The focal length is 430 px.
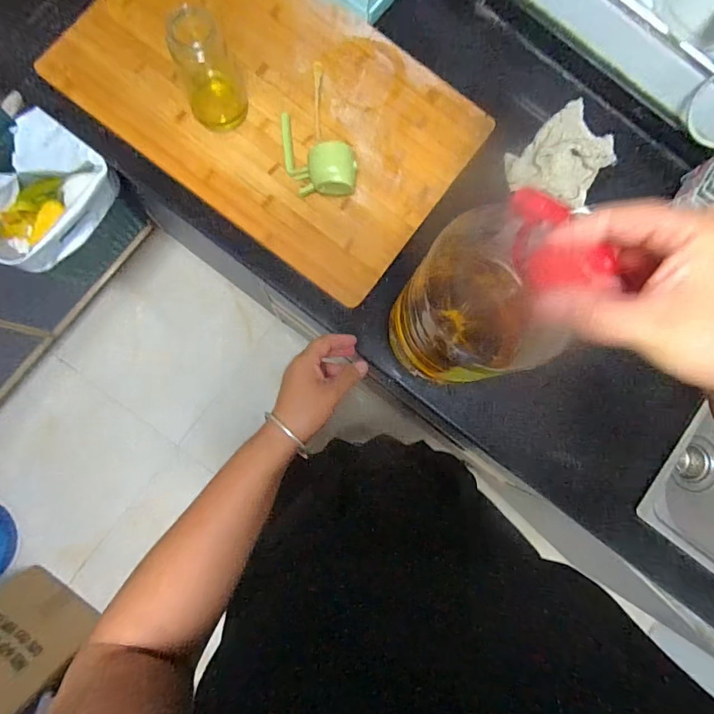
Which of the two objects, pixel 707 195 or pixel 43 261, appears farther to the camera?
pixel 43 261

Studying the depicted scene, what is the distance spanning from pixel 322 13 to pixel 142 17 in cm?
25.4

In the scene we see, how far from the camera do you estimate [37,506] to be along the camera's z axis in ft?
4.100

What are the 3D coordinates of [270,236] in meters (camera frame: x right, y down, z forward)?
(-0.121, -0.170, 0.603)

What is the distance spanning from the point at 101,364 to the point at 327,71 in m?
1.042

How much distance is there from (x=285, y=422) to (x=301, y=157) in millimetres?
403

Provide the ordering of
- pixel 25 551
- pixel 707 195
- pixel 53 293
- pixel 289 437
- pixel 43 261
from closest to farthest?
pixel 289 437 → pixel 707 195 → pixel 43 261 → pixel 53 293 → pixel 25 551

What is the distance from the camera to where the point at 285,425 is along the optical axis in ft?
1.298

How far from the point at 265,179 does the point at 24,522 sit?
1.262 metres

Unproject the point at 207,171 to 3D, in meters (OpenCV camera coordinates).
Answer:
(-0.207, -0.258, 0.597)

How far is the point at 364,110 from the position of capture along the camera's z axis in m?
0.624

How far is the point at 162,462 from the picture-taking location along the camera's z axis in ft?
4.282

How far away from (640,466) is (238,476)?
56.3 centimetres

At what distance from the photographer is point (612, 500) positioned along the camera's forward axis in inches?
24.28

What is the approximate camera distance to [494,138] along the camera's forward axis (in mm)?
786

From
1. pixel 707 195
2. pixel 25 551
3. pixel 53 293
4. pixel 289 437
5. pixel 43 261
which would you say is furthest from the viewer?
pixel 25 551

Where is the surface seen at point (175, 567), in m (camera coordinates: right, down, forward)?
(-0.146, 0.170, 0.347)

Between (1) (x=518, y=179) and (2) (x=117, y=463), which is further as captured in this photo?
(2) (x=117, y=463)

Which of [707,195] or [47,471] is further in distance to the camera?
[47,471]

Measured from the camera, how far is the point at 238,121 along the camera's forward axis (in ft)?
1.982

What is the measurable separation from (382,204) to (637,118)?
1.344 feet

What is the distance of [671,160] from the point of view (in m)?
0.652

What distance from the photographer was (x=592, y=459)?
2.046 ft
